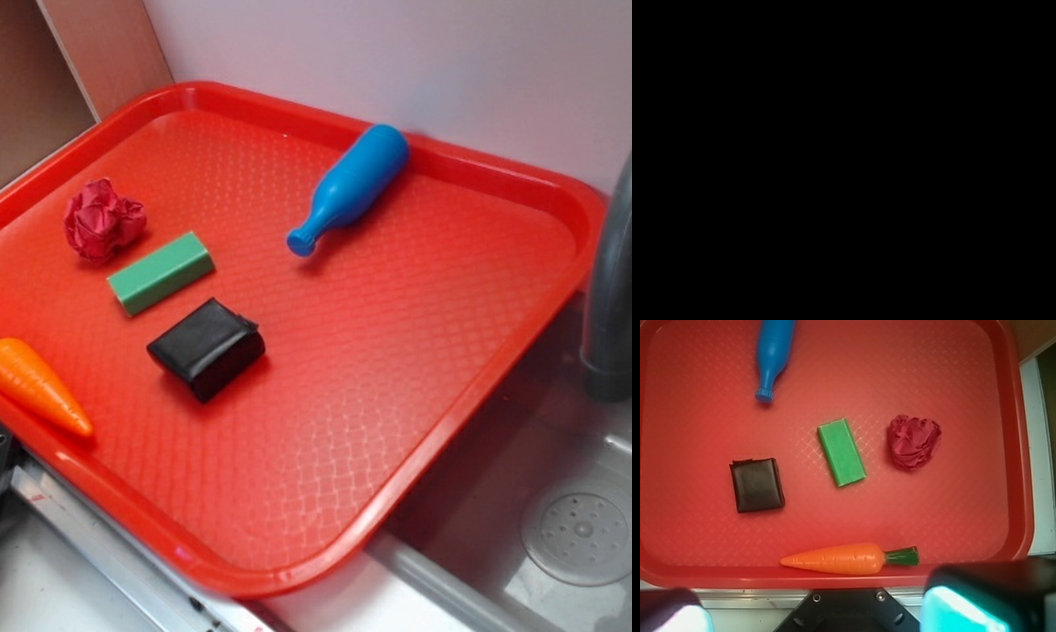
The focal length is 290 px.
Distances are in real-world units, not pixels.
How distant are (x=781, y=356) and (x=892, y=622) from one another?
275mm

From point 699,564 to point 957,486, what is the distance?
27.7 centimetres

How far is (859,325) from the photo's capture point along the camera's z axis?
1.041 feet

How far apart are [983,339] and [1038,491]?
0.591ft

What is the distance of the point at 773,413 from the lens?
29.3 cm

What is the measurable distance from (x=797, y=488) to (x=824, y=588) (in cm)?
10.1

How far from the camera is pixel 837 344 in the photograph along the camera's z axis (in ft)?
1.02

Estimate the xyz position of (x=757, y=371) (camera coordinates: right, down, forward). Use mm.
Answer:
(-96, -112, 298)

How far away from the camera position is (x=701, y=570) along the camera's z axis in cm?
26.0

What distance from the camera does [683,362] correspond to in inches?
11.44

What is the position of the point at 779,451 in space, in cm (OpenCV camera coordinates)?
(-7.0, -2.6, 28.9)

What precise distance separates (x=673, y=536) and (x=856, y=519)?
0.19 meters

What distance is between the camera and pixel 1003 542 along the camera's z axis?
30.3 cm

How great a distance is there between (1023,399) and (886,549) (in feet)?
0.70

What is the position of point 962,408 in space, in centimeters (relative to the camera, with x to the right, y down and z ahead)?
(12.3, -7.3, 31.8)

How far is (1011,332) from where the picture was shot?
0.32 meters

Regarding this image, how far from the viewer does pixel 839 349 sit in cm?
31.0

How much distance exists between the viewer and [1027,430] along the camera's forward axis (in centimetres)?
32.6
